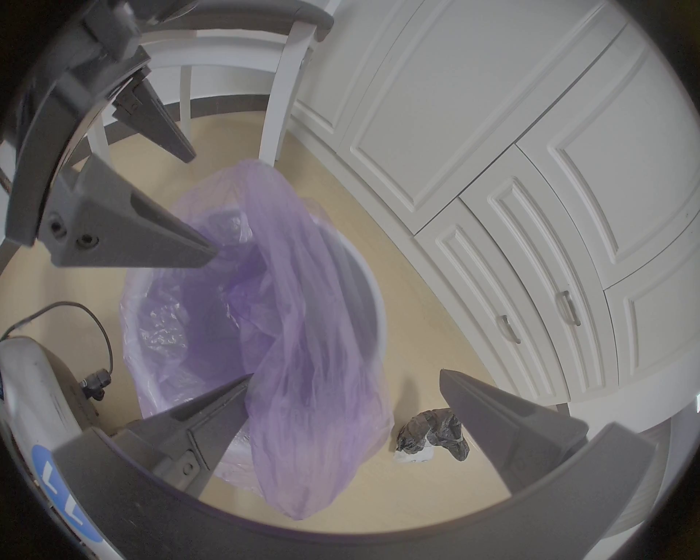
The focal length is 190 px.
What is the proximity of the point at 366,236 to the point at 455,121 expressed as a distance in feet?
1.312

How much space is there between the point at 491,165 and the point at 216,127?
3.192ft

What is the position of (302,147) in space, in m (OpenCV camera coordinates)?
(-0.198, -0.556, 0.682)

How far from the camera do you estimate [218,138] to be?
519 millimetres

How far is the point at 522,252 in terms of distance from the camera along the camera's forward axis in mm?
350

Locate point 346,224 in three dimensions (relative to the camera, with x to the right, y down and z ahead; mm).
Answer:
(-11, -176, 577)

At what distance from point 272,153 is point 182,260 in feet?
0.866

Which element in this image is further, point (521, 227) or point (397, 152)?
point (397, 152)

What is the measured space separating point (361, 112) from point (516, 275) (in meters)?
0.631

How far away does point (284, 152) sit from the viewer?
621 millimetres

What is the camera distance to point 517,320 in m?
0.418

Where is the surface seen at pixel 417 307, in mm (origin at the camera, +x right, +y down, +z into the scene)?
(206, 83, 548)

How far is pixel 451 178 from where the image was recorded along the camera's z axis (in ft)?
1.309

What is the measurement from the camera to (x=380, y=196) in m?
0.566

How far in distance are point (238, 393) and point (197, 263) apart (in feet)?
0.195

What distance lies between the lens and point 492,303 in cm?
46.1

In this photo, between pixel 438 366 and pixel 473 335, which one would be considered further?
pixel 473 335

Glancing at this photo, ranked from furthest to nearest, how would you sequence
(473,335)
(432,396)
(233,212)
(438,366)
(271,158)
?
1. (473,335)
2. (438,366)
3. (432,396)
4. (271,158)
5. (233,212)

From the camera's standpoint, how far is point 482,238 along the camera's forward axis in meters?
0.411

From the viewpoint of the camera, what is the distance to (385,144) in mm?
467

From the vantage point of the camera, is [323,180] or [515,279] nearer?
[515,279]

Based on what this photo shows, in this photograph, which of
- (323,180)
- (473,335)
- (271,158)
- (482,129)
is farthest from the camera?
(323,180)

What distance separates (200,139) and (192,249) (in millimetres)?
825
